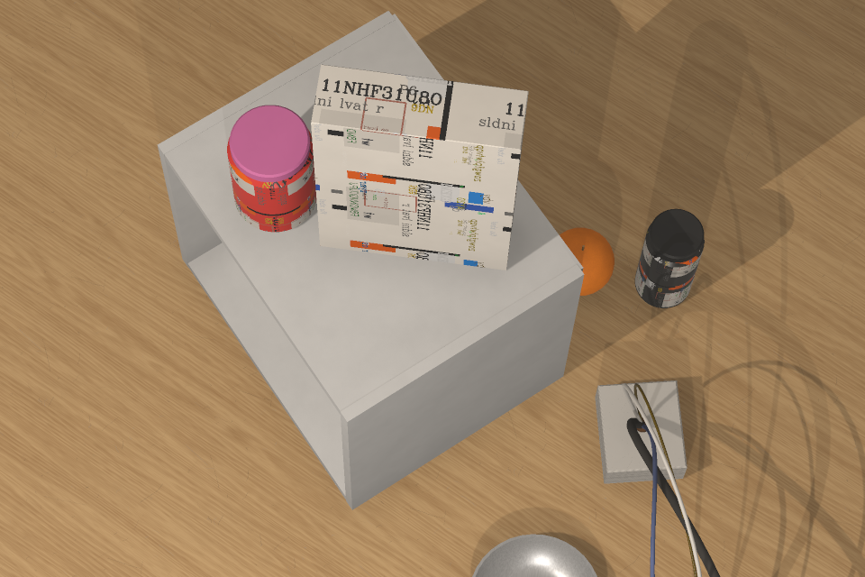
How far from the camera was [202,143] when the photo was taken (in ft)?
7.831

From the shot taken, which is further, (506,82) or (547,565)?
(506,82)

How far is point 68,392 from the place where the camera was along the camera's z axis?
8.560 feet

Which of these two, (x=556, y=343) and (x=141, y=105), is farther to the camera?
(x=141, y=105)

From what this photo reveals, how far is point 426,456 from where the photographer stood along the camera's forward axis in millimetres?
2562

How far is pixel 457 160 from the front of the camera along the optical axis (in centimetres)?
211.2

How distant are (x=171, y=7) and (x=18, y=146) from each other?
25.3 centimetres

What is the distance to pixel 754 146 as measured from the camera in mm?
2736

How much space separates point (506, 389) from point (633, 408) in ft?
0.458

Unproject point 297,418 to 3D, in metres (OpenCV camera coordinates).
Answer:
(-0.150, 0.145, 2.588)

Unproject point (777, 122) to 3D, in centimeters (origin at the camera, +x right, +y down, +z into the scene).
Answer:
(40.8, -19.7, 274.8)

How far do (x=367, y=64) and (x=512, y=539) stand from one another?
0.539 m

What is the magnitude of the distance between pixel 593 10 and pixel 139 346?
26.90 inches

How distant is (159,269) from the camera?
2.666 m

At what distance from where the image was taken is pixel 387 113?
208.6 cm

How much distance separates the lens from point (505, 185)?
2148 millimetres
